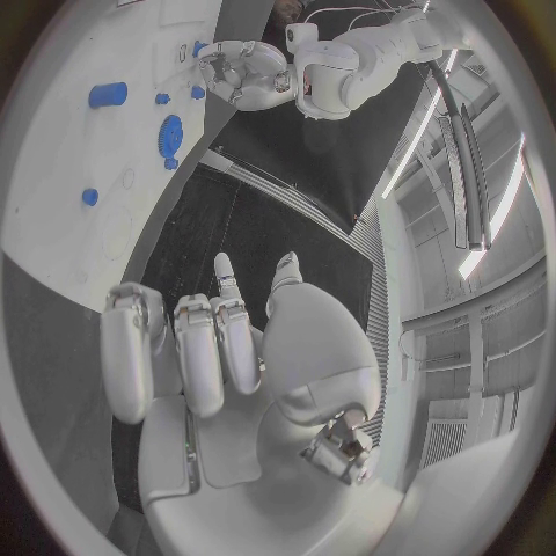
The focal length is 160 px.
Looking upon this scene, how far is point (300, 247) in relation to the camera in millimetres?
985

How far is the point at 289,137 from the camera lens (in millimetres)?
844

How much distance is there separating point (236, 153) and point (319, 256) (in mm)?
783

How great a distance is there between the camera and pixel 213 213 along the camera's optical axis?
0.794m

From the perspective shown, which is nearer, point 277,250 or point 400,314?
point 277,250

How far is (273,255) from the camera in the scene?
0.910m

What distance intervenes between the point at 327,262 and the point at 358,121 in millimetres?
822

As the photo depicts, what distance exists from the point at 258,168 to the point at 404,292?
2181 mm

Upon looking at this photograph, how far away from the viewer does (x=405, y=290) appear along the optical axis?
1.725m

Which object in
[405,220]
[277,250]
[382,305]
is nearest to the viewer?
[277,250]

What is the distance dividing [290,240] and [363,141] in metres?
0.779

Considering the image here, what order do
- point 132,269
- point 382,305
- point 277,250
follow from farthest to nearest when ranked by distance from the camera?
point 382,305 → point 277,250 → point 132,269

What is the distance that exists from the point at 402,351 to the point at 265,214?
2.054 meters

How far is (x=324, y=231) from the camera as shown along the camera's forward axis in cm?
108.3

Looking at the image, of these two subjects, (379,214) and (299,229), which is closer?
(299,229)

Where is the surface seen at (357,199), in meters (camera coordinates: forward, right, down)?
(1.113, 0.690, -0.515)

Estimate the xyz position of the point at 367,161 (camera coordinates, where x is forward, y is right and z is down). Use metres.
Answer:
(0.905, 0.696, -0.687)

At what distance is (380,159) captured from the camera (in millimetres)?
882

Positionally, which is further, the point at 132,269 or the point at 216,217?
the point at 216,217

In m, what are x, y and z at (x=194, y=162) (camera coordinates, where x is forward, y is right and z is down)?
(0.345, -0.211, -0.248)

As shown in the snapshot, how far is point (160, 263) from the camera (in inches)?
25.80

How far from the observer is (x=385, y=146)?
32.15 inches

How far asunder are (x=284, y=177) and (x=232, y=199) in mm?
411
